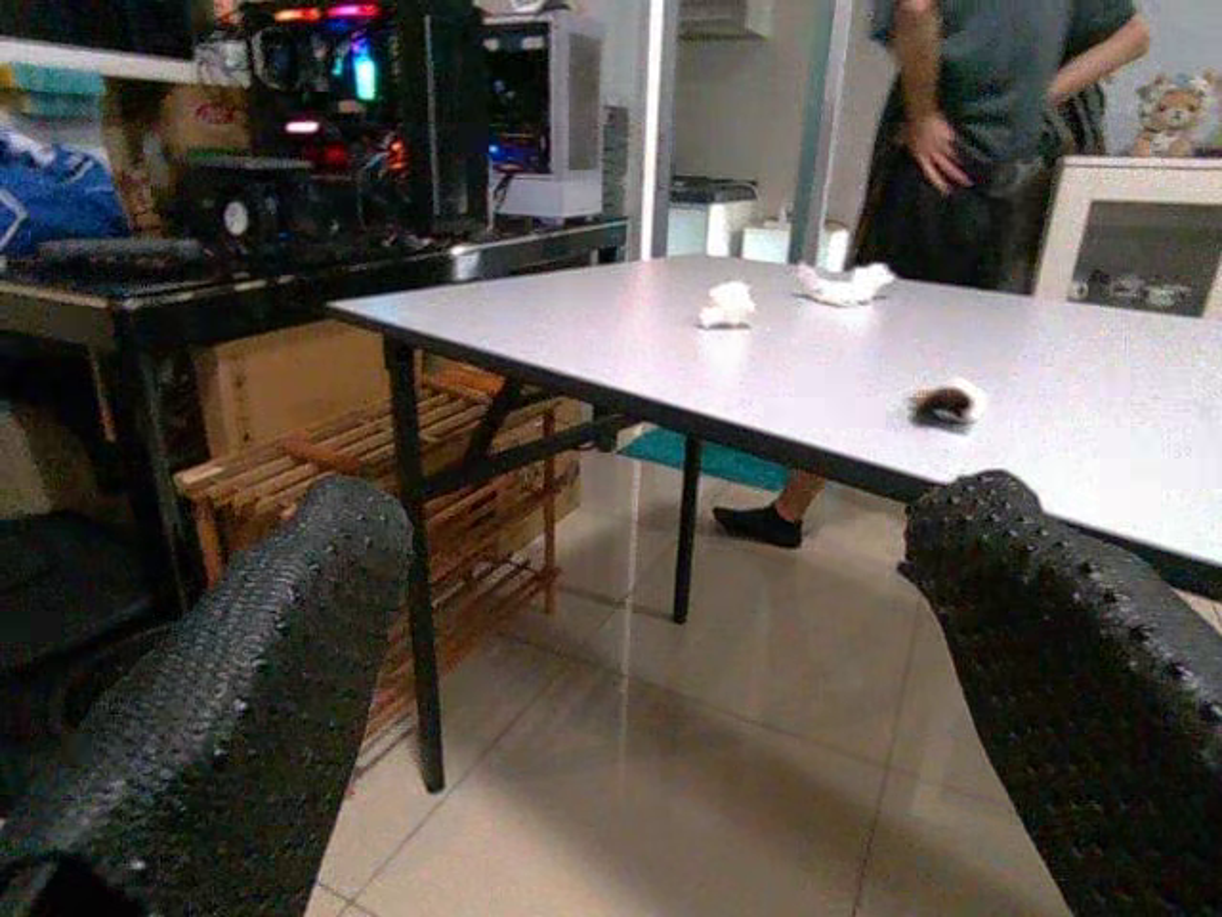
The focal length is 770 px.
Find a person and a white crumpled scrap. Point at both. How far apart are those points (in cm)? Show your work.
Person: at (974, 115), depth ≈ 124.9 cm
White crumpled scrap: at (726, 304), depth ≈ 80.6 cm
Difference across the image ≈ 61.1 cm
Depth difference = 124.9 − 80.6 = 44.3 cm
Distance = √(difference across the image² + depth difference²) = √(61.1² + 44.3²) = 75.5 cm
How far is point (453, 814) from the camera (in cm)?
104.1
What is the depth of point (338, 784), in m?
0.08
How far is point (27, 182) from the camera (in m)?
1.11
